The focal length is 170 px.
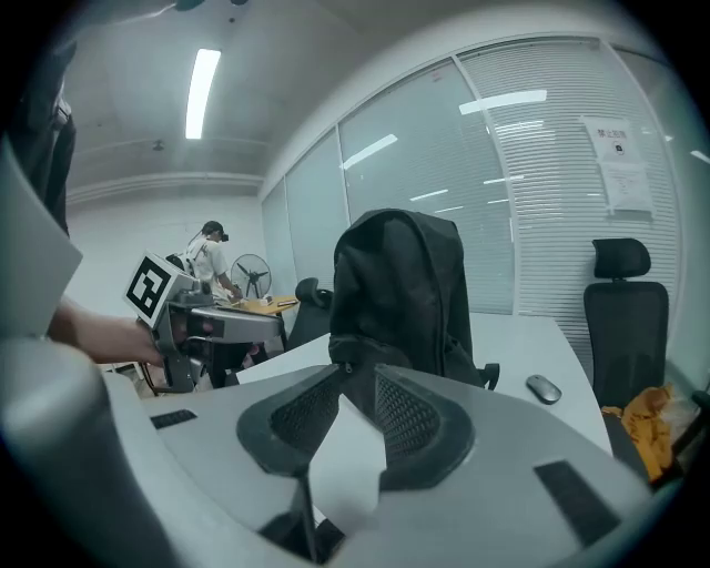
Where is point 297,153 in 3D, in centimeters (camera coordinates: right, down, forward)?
(-69.5, -153.4, 165.1)

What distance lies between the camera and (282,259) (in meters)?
2.294

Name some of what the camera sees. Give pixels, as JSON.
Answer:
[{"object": "backpack", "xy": [398, 287]}]

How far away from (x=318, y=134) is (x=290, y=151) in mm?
662

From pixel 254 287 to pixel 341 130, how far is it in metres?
2.476

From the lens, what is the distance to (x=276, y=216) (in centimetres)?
224.4

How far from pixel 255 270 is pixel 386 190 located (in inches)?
93.03

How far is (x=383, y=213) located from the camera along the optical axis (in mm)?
225

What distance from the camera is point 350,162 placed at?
1195 mm

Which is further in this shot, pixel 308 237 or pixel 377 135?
pixel 308 237

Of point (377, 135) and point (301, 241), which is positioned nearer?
point (377, 135)

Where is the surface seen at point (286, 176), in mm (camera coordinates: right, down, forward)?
(-910, -1381, 1895)

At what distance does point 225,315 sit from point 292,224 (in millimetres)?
2049

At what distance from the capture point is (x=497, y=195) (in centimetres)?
62.3

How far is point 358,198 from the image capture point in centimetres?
121.1

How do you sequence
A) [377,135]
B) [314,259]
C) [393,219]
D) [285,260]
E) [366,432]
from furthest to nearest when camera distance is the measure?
[285,260] → [314,259] → [377,135] → [366,432] → [393,219]

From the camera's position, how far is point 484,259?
0.738 metres

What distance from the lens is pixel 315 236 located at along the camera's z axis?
1.653 metres
